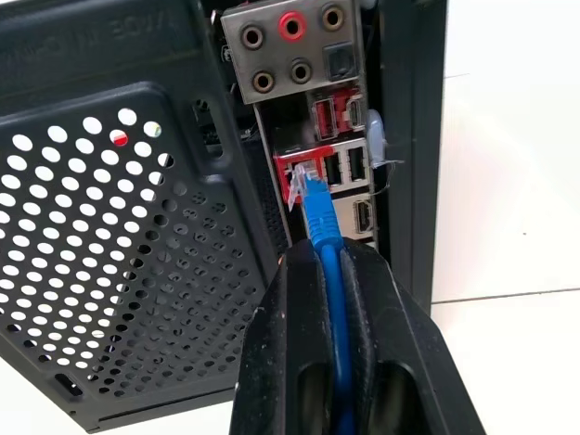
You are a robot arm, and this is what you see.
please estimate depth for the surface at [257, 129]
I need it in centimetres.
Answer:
12.0 centimetres
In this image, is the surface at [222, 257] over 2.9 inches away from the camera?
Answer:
Yes
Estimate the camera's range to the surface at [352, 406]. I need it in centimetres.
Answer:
6.3 centimetres
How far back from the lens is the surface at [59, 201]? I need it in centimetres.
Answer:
11.9 centimetres
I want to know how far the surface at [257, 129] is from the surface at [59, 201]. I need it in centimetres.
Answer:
6.9 centimetres
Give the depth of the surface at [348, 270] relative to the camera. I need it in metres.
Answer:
0.075 metres
